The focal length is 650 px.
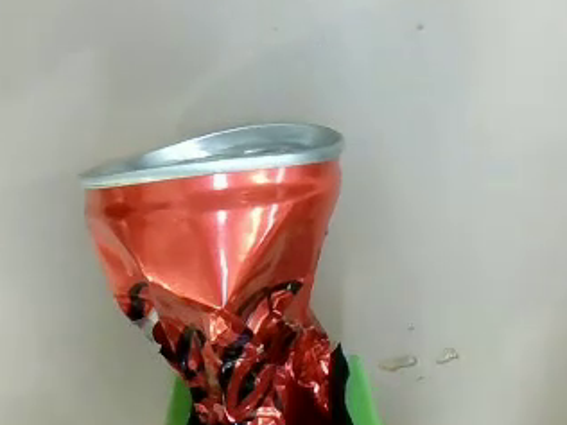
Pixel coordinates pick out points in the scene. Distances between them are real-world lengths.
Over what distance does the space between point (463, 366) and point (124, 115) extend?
0.11 m

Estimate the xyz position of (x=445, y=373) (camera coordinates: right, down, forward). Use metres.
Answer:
(0.045, 0.044, 0.173)

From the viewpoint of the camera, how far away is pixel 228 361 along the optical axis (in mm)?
113

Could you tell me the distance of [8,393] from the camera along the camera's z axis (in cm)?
16.3

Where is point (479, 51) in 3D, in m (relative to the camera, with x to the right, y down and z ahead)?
(0.048, -0.039, 0.151)

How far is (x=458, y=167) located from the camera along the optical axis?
0.16 meters

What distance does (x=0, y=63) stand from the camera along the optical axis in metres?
0.14

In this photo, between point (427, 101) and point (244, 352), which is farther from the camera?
point (427, 101)

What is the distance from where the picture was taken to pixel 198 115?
5.85 inches

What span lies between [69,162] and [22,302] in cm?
3.9

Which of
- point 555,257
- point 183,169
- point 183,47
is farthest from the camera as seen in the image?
point 555,257

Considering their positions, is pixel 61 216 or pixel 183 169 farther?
pixel 61 216

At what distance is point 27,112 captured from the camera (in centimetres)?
14.4

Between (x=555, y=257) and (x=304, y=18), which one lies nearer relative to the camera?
(x=304, y=18)

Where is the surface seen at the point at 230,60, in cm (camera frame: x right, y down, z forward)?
(-1.2, -3.5, 14.6)

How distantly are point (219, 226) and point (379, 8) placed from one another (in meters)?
0.07

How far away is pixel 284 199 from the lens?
0.356ft

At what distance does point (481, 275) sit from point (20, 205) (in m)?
0.12

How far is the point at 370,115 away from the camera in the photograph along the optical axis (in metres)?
0.15

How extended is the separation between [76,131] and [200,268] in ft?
0.20

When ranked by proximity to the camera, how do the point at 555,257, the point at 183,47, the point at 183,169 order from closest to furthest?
1. the point at 183,169
2. the point at 183,47
3. the point at 555,257

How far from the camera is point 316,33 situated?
14.6cm

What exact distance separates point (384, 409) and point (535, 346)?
0.153ft
